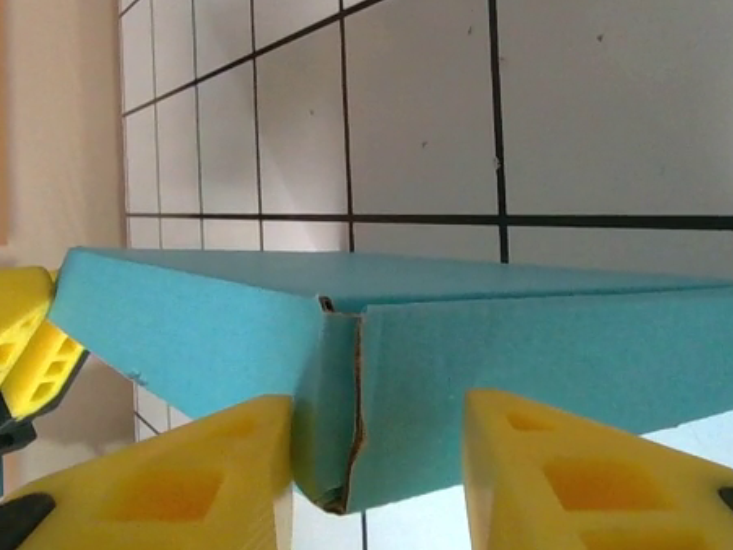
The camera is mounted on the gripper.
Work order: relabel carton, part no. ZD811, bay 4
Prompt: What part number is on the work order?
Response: ZD811

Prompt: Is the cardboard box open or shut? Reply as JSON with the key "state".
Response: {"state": "shut"}

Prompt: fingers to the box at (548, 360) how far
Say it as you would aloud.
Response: four centimetres

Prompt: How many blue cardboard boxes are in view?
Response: One

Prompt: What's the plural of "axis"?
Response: Axes

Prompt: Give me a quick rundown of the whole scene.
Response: A light blue cardboard box sits in front of yellow gripper fingers, with one worn corner edge facing the camera. Behind it is a surface of white tiles with dark grout lines. Another yellow gripper-like part touches the far end of the box at the left, near a plain beige area.

